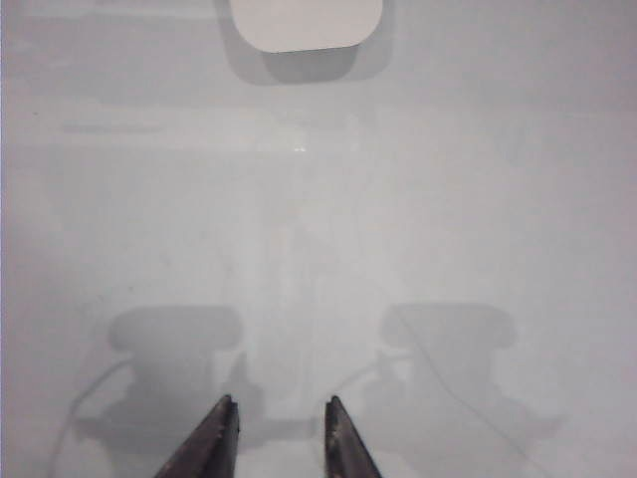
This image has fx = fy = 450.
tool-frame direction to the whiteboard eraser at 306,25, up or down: up
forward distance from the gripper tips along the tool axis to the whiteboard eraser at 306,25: 14.2 cm
